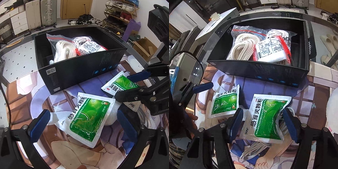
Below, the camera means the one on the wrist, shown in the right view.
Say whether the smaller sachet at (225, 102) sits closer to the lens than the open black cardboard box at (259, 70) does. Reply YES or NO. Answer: NO
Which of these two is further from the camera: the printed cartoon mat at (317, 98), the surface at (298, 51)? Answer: the surface at (298, 51)
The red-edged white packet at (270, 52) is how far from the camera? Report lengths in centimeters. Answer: 11.9 centimeters
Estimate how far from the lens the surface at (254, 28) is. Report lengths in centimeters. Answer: 14.4 centimeters
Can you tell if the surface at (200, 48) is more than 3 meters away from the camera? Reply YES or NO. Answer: NO
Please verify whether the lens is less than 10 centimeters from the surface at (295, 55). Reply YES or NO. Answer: NO
